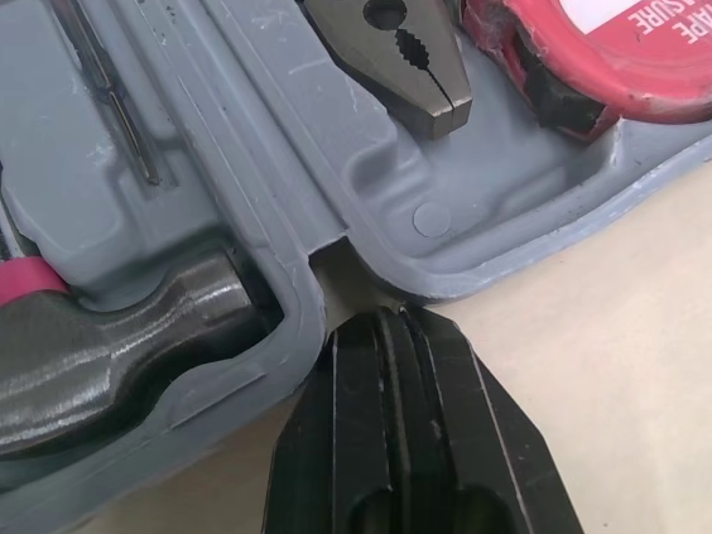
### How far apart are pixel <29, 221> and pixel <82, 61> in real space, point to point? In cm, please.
3.7cm

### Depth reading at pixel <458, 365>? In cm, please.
7.2cm

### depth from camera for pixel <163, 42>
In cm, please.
9.8cm

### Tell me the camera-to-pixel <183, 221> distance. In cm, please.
9.1cm

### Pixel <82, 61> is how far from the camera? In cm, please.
10.2cm

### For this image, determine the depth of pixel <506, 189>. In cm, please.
9.9cm

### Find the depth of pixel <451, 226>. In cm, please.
9.6cm

